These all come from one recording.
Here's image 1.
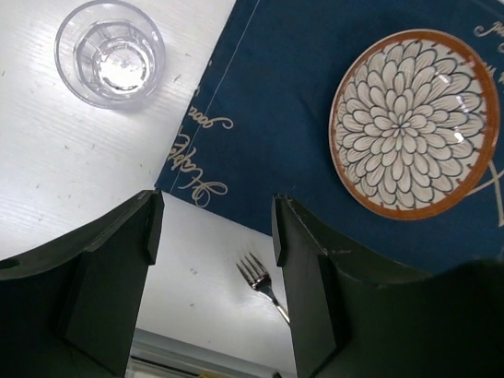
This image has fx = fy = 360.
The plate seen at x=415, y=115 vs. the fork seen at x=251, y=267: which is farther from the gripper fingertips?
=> plate
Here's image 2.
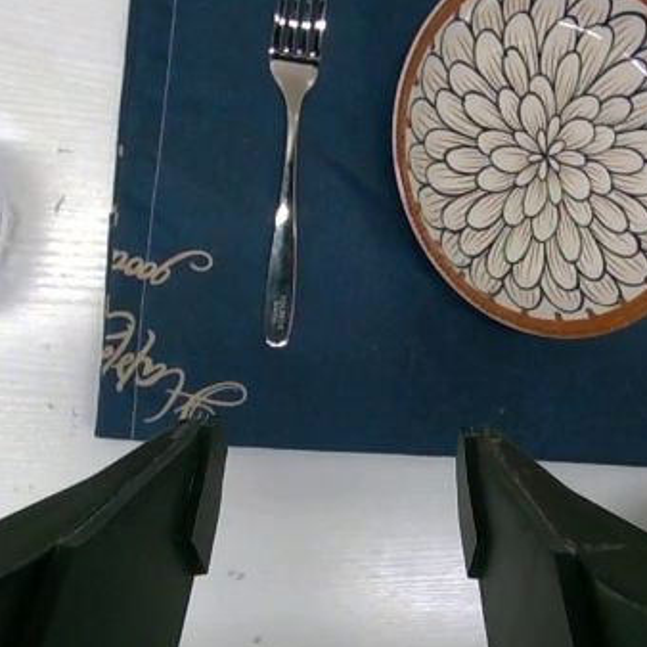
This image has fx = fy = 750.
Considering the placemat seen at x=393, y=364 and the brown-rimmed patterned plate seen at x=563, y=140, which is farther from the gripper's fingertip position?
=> brown-rimmed patterned plate
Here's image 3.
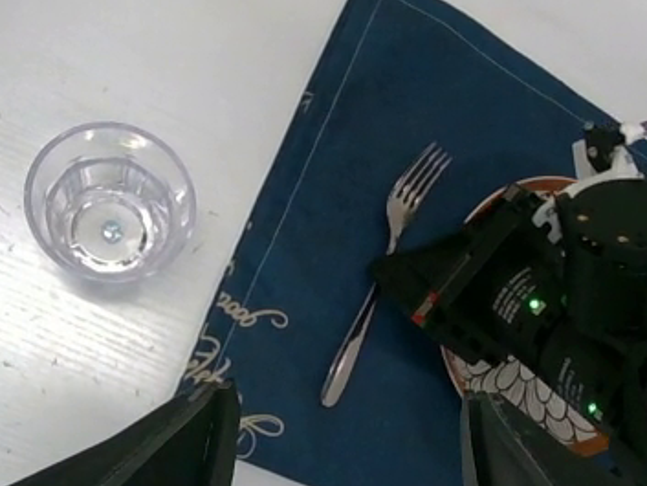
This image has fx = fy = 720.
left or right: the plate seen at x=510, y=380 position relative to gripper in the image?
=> right
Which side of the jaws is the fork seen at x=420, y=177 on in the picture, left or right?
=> right
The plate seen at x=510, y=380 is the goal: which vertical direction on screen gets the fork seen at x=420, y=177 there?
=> down
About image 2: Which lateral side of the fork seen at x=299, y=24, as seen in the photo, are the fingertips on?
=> right
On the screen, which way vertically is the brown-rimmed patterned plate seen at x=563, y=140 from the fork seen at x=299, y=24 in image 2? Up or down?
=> down
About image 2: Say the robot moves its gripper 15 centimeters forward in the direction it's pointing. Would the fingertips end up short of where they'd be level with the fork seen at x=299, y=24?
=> Yes.
